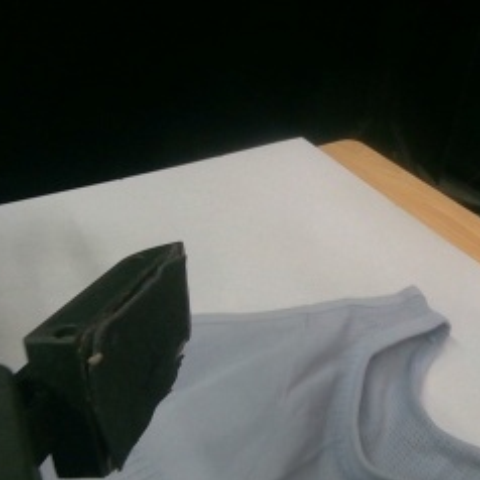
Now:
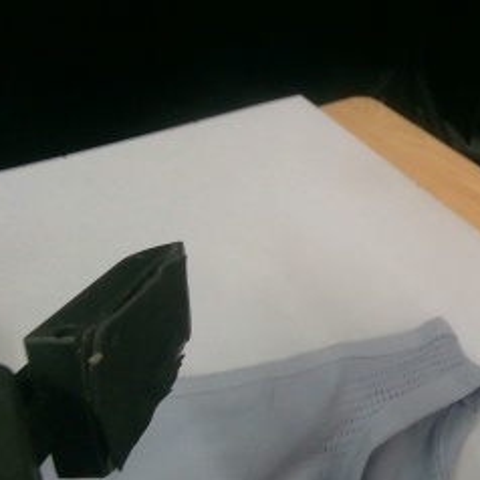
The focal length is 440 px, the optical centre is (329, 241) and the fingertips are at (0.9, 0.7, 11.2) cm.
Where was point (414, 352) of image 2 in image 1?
[397, 306]
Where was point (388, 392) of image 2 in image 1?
[380, 325]
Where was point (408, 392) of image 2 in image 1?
[393, 326]
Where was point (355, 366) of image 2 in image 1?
[357, 310]
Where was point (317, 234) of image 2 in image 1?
[322, 237]
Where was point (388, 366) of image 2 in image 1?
[379, 312]
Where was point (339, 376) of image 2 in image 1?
[345, 316]
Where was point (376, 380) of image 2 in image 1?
[372, 318]
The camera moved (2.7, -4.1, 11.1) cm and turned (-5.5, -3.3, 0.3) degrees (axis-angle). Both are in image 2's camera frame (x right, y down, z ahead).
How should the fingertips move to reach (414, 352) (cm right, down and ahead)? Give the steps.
In image 1: (397, 306)
Lens distortion: small
Corrected for the turn = (397, 306) rotated by (5.5, 3.3, -0.3) degrees = (423, 263)
Parallax in y = 263 - 352 = -89 px
Pixels from centre = 263 - 241 = 22 px
Depth = (focal length * move down - pixels from centre * move ahead) / parallax = (440 * (-4.1) - 22 * 11.1) / (-89) = (-1804 - 244.2) / (-89) = -2048.2 / (-89) = 23.0 cm
Right of the camera = (x - centre x) * depth / focal length = (414 - 329) * 23.0 / 440 = 4.4 cm
Down from the camera = (y - centre y) * depth / focal length = (352 - 241) * 23.0 / 440 = 5.8 cm
From the fingertips = (right, down, depth) - fingertips = (4.4, 5.8, 23.0) - (0.9, 0.7, 11.2) = (3.5, 5.1, 11.8) cm
Is that point where the fingertips would close? no
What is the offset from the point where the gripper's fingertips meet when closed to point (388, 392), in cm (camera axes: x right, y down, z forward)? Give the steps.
In image 1: (380, 325)
Lens distortion: small
Corrected for the turn = (380, 325) rotated by (5.5, 3.3, -0.3) degrees = (405, 282)
Parallax in y = 282 - 392 = -110 px
Pixels from centre = 282 - 241 = 41 px
Depth = (focal length * move down - pixels from centre * move ahead) / parallax = (440 * (-4.1) - 41 * 11.1) / (-110) = (-1804 - 455.1) / (-110) = -2259.1 / (-110) = 20.5 cm
Right of the camera = (x - centre x) * depth / focal length = (388 - 329) * 20.5 / 440 = 2.7 cm
Down from the camera = (y - centre y) * depth / focal length = (392 - 241) * 20.5 / 440 = 7.0 cm
From the fingertips = (right, down, depth) - fingertips = (2.7, 7.0, 20.5) - (0.9, 0.7, 11.2) = (1.8, 6.3, 9.3) cm
Is that point where the fingertips would close? no
